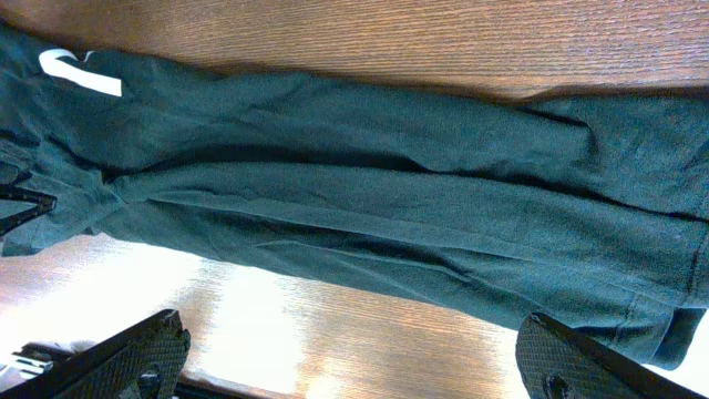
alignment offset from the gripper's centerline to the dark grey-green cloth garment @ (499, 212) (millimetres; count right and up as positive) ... 101, -40
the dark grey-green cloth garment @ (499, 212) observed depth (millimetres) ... 248
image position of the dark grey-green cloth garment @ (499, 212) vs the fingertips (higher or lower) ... higher
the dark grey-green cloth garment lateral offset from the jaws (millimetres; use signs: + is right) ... 101
